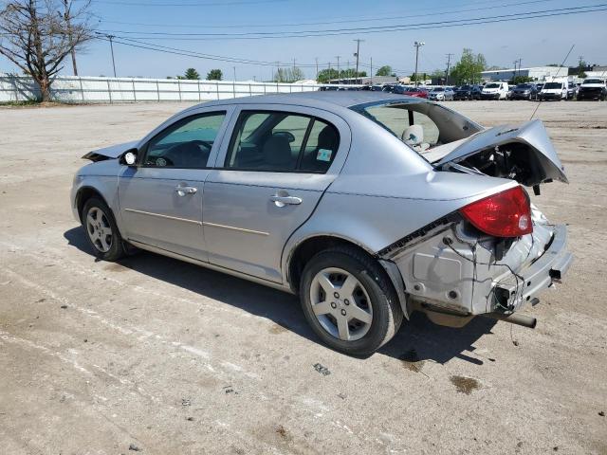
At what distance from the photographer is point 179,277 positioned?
4766 mm

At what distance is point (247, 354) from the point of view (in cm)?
336

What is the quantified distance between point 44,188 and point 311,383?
794cm

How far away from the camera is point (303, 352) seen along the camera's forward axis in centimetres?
337

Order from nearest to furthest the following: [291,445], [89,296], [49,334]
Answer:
1. [291,445]
2. [49,334]
3. [89,296]

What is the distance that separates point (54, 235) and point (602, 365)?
6.02m

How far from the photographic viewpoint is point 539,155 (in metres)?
3.15

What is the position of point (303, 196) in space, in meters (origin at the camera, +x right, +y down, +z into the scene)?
(0.00, -0.20, 3.23)

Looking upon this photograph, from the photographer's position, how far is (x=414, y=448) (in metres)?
2.46

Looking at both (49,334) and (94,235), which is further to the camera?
(94,235)

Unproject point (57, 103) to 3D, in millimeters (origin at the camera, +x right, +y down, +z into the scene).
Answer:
(-22127, -11128, 43750)

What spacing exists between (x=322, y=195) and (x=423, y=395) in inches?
53.5

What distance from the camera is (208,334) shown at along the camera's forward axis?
12.0 feet

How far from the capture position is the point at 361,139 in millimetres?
3100

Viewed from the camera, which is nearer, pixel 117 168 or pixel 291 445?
pixel 291 445

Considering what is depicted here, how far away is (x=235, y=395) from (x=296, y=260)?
1009 millimetres

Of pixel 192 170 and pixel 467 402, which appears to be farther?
pixel 192 170

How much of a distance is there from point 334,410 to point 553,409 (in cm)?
122

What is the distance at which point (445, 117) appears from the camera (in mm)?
4203

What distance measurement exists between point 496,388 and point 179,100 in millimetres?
55311

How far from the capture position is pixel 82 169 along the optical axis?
524cm

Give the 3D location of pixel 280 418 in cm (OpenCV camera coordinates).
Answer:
(-13, 107, 271)

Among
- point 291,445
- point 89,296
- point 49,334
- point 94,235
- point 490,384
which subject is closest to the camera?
point 291,445
